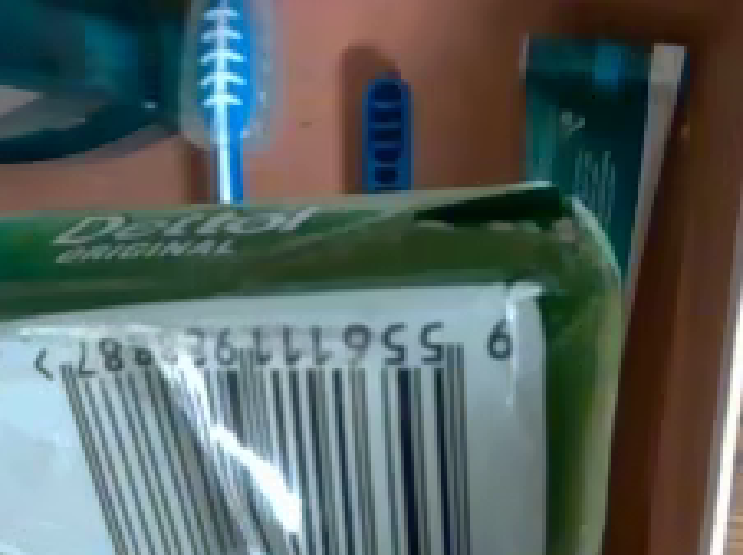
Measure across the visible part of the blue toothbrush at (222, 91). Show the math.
Actual span ~ 1.9 cm
Opposite edges: (182, 91), (267, 91)
Span in the image = 267 - 182 = 85 px
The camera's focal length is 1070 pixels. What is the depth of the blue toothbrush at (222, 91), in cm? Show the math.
Distance from the camera = focal length * actual span / span in the image = 1070 * 1.9 / 85 = 23.9 cm
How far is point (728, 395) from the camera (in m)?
0.16
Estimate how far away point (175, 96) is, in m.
0.24
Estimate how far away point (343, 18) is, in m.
0.25
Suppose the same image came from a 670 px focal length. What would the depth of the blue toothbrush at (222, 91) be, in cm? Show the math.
Distance from the camera = focal length * actual span / span in the image = 670 * 1.9 / 85 = 15.0 cm
